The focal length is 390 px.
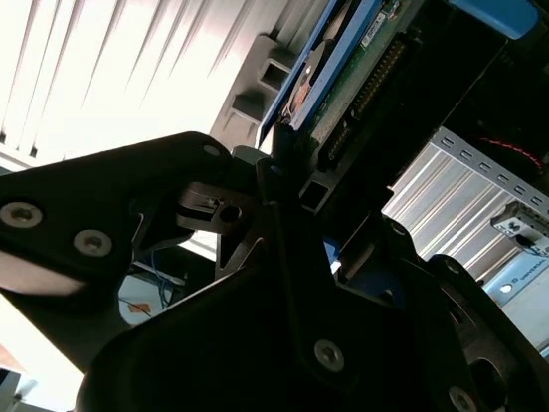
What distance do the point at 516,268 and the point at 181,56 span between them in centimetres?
54.5

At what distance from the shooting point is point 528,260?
1.822 feet

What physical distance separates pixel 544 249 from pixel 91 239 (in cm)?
49.7

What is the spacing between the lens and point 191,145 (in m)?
0.11

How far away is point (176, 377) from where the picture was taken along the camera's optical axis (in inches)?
2.35

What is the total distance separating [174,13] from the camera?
1.410 ft

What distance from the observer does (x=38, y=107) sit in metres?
0.50

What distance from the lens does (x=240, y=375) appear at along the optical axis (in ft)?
0.21

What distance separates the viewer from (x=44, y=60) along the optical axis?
1.519ft

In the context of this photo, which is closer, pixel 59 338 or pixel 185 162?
pixel 59 338

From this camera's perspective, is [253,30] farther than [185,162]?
Yes

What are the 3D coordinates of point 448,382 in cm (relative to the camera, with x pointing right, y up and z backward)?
(3.3, -3.4, -7.4)

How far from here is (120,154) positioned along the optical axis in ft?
0.31

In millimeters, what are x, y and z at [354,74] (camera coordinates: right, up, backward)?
(26, 43, -126)

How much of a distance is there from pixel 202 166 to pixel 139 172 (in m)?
0.02

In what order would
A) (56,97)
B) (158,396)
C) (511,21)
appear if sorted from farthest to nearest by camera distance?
(56,97) > (511,21) > (158,396)

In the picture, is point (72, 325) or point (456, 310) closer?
point (72, 325)

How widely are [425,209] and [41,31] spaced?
1.764ft

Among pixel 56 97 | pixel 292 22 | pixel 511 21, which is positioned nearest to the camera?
pixel 511 21

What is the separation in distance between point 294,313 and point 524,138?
1.588 feet

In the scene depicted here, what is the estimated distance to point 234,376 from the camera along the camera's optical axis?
0.06 m

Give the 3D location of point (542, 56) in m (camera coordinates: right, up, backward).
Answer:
(0.299, 0.167, -0.422)

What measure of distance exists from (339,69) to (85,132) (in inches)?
18.22
